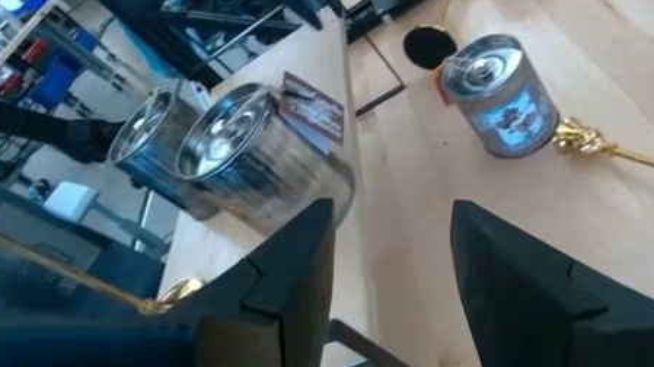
the gold brass holder near <580, 140> from gripper fingertips:
32.6cm.
